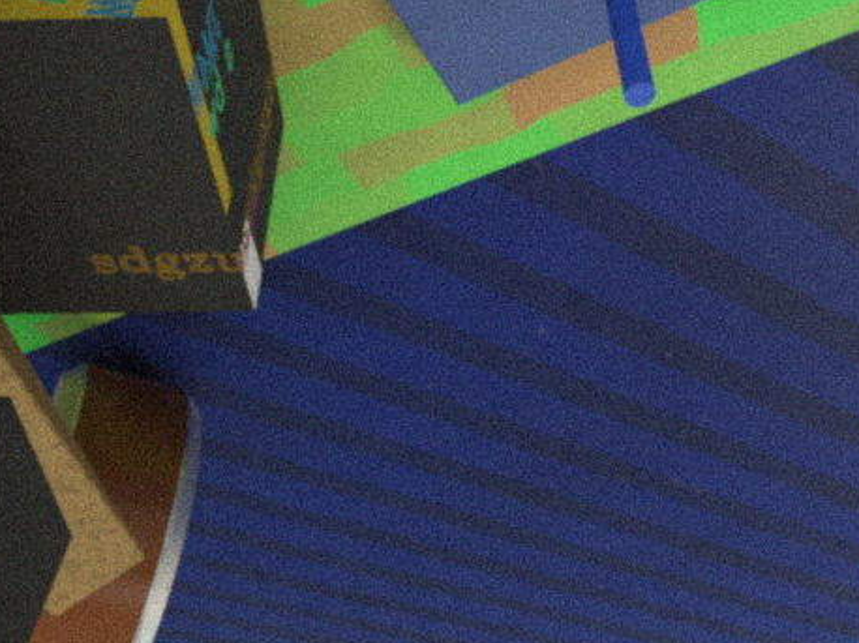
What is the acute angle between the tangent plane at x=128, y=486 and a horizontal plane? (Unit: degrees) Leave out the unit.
84
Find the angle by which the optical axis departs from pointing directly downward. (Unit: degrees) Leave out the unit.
53
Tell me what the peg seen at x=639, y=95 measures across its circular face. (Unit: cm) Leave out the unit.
0.4
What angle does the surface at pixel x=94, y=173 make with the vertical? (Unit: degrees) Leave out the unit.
90
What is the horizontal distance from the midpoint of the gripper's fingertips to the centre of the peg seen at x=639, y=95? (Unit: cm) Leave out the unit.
2.6
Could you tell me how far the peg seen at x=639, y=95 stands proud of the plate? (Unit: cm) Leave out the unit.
3.1
